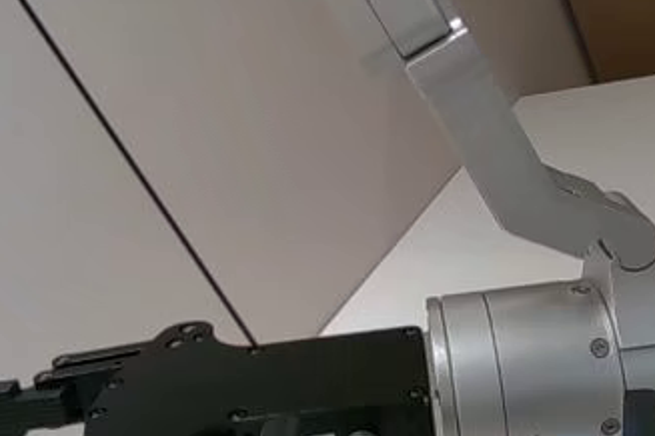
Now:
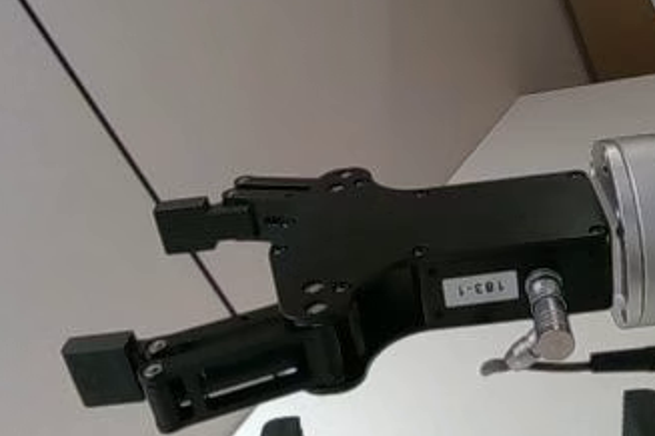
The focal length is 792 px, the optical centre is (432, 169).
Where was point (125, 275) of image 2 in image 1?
[125, 275]
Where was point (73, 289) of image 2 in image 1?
[73, 289]
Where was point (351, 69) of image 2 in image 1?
[351, 68]
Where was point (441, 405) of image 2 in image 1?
hidden
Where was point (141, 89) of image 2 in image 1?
[141, 88]
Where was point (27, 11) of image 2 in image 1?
[26, 10]
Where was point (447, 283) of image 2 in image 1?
moved
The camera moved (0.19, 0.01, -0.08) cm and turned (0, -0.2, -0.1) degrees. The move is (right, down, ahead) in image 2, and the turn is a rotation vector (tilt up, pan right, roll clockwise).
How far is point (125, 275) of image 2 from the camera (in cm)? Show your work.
Same point in image 1: (125, 275)
Lens distortion: small
With the camera's turn undone = (125, 275) rotated by (0, 0.2, 0.1) degrees = (128, 274)
Disparity in x = 128 − 125 = 3 px, too small to triangulate
Depth by eye ≈ 50.6 cm
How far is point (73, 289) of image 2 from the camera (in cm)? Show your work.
Same point in image 1: (73, 289)
Lens distortion: small
With the camera's turn undone = (73, 289) rotated by (0, 0.2, 0.1) degrees = (76, 288)
Disparity in x = 76 − 73 = 3 px, too small to triangulate
Depth by eye ≈ 47.9 cm
